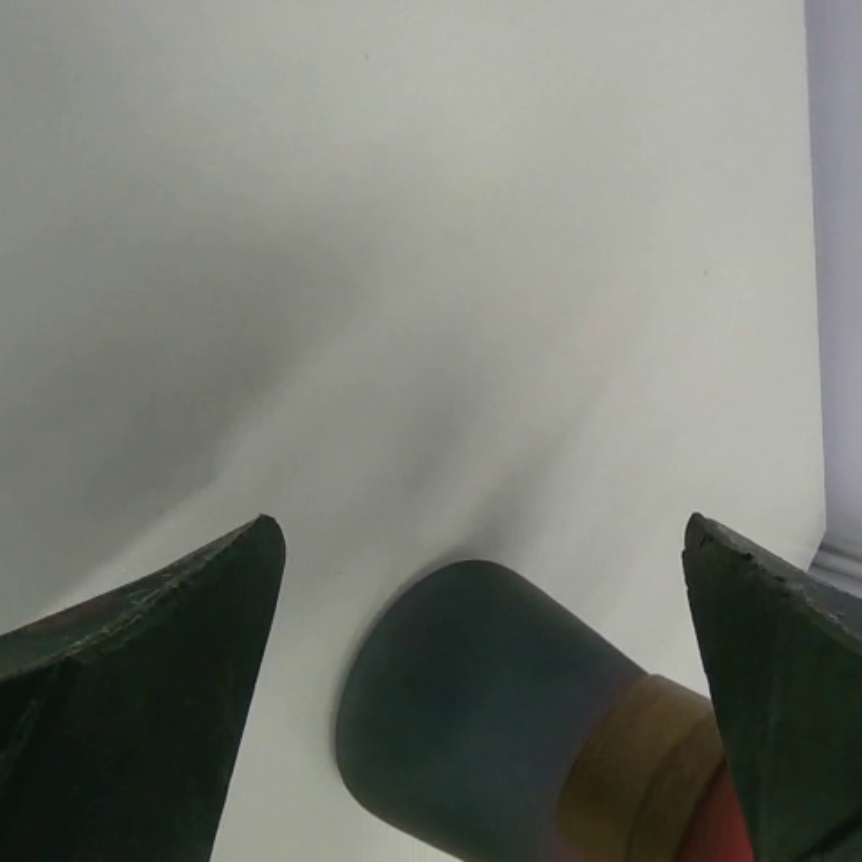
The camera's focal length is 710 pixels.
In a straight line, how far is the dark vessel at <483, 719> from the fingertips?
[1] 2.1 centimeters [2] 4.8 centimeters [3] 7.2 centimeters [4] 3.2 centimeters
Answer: [3] 7.2 centimeters
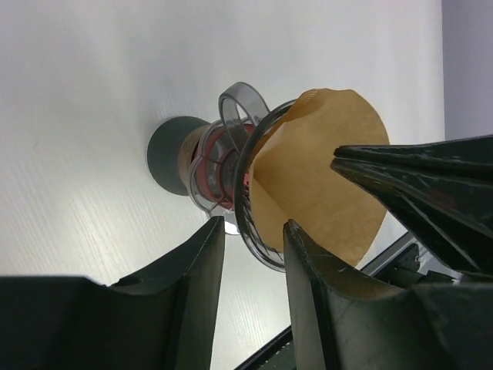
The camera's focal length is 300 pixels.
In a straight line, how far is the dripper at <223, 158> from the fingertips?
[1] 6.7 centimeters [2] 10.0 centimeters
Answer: [1] 6.7 centimeters
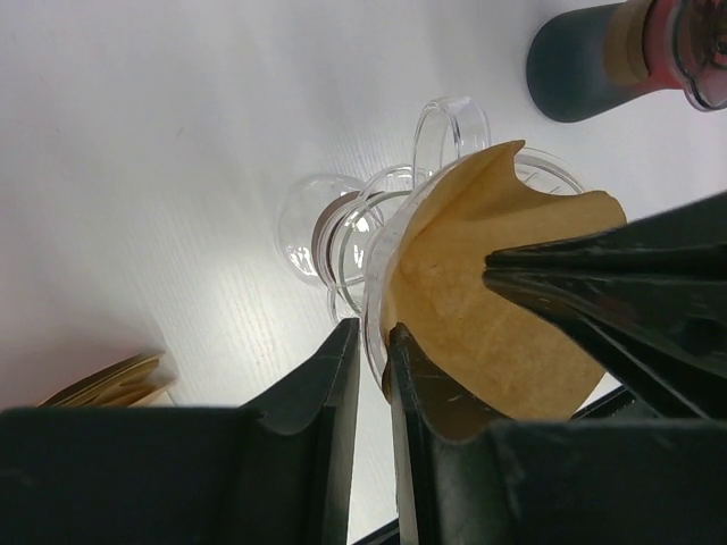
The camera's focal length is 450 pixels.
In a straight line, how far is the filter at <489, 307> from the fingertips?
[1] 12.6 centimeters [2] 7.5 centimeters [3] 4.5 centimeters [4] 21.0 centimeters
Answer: [3] 4.5 centimeters
